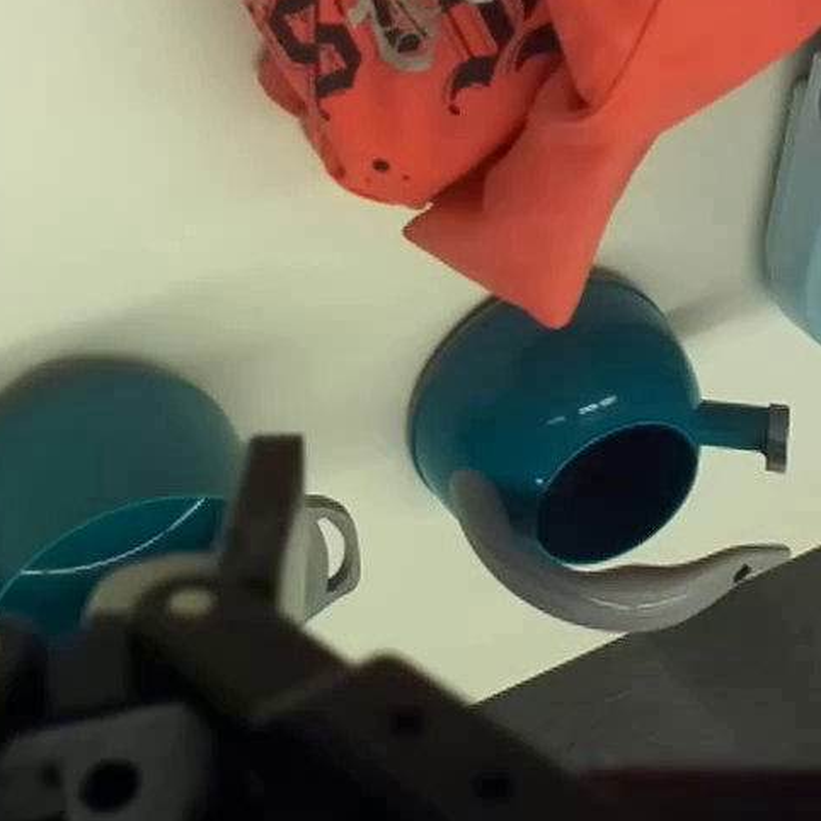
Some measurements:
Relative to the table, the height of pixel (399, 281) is 0.000 m.
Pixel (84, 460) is 0.050 m above the table.
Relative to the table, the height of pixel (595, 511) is 0.054 m.
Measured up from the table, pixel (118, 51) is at 0.000 m.
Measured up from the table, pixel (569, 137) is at 0.119 m.
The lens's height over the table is 0.349 m.
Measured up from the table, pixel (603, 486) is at 0.047 m.
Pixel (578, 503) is 0.048 m above the table.
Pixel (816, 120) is 0.024 m above the table.
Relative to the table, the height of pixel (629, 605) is 0.121 m.
